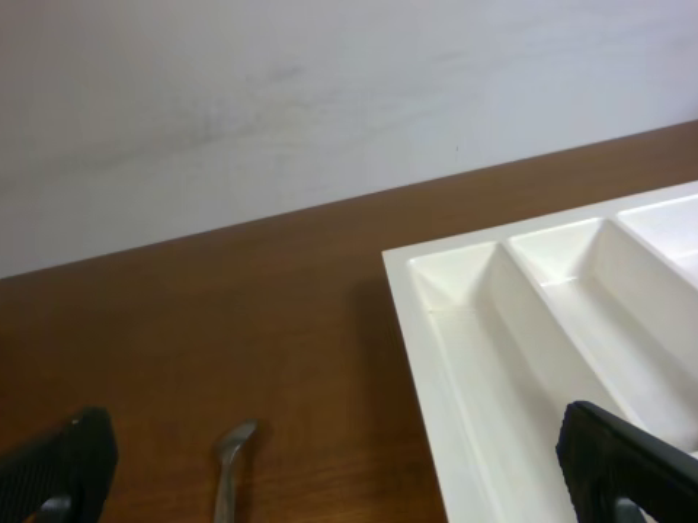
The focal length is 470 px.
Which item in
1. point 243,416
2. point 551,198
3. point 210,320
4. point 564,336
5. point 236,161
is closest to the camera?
point 564,336

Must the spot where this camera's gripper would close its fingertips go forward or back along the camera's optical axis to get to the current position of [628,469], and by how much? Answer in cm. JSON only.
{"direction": "back", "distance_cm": 2.1}

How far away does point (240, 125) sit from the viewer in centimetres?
56.6

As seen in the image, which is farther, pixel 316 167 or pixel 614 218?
pixel 316 167

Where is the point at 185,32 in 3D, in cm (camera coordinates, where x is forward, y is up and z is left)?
(51.8, 25.4, 18.2)

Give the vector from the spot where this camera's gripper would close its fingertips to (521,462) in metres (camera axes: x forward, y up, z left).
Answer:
(0.168, -0.078, -0.098)

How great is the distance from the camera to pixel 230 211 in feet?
2.01

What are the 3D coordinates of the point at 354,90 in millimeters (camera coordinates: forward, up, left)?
(557, 202, -6)

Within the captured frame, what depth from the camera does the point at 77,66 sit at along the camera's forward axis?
52.5 centimetres

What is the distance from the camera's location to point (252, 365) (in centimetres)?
37.9

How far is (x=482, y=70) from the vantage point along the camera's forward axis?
55.5 cm

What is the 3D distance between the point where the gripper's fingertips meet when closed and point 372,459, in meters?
0.20

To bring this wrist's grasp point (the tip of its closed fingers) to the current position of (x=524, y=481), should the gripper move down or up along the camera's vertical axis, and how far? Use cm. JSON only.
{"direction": "down", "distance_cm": 8.5}

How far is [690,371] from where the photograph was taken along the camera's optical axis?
0.927 ft

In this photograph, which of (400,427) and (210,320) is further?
(210,320)

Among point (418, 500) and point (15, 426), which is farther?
point (15, 426)

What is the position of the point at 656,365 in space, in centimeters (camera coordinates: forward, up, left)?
(29.6, -6.5, -19.2)

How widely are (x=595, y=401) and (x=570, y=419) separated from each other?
0.598 feet

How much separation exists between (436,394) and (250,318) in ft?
0.75

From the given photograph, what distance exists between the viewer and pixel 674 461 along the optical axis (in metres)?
0.07

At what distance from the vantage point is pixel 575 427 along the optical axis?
91 millimetres

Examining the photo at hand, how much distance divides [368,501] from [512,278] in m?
0.19

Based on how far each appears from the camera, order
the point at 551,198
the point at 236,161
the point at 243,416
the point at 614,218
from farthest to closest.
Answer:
the point at 236,161
the point at 551,198
the point at 614,218
the point at 243,416

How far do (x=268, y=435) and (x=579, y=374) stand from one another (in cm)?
19.7

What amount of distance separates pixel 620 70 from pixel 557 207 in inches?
8.49

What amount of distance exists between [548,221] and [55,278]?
59.8 centimetres

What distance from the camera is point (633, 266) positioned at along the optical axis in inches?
13.16
